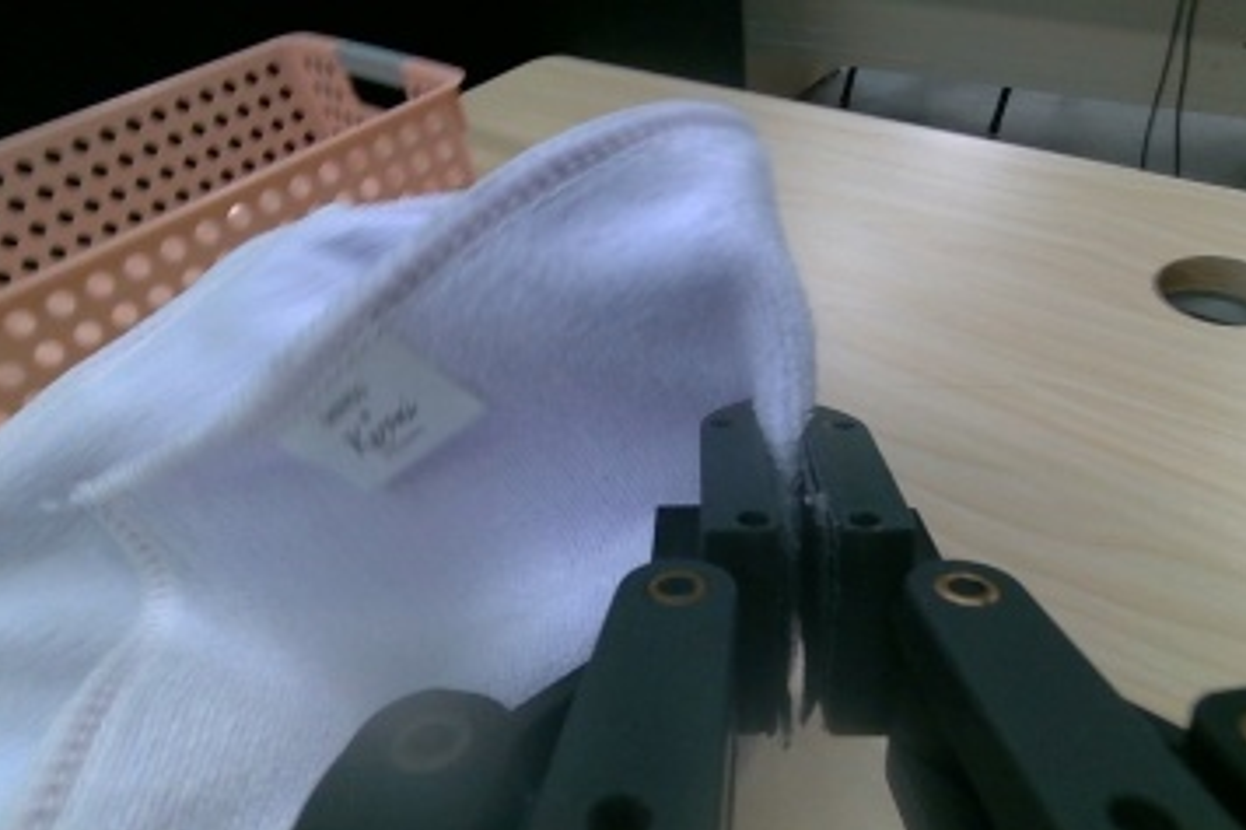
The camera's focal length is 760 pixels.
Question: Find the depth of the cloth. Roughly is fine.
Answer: Roughly 0.17 meters.

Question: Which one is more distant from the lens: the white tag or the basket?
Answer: The basket.

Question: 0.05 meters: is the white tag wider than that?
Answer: Nope.

